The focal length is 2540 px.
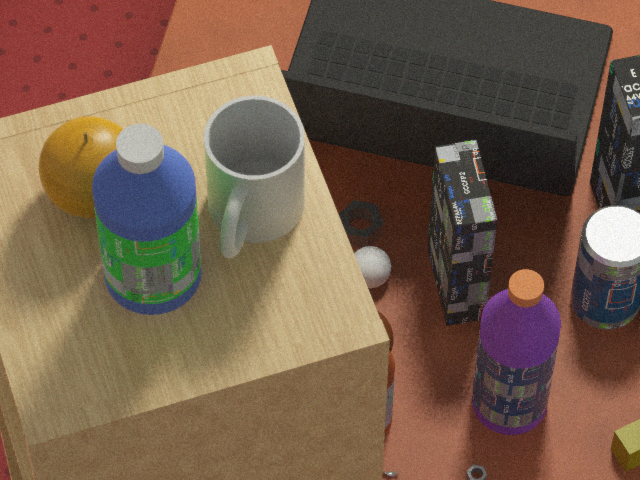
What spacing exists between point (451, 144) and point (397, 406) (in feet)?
0.826

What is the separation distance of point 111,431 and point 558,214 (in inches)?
33.14

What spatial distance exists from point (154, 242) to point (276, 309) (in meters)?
0.123

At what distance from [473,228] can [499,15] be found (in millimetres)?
387

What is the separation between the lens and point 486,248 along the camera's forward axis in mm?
2272

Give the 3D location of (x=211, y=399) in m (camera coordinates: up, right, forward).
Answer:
(-0.108, -0.073, 1.716)

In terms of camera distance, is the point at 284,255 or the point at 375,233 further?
the point at 375,233

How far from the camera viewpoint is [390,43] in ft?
8.325

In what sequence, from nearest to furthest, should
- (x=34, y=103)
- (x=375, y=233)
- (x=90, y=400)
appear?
(x=90, y=400)
(x=375, y=233)
(x=34, y=103)

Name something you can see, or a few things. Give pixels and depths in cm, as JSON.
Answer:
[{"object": "laptop", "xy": [452, 71], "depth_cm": 251.9}, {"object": "mug", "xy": [254, 151], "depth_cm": 178.9}]

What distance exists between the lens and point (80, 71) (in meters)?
3.580

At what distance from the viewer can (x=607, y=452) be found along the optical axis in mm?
2313

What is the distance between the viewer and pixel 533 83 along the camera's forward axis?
251.1 centimetres

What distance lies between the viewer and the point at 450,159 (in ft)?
7.433

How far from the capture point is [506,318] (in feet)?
7.162

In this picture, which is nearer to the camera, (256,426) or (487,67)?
(256,426)

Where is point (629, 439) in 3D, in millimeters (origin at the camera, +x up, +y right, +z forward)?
(-179, 278, 2281)

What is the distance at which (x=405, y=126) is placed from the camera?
92.82 inches
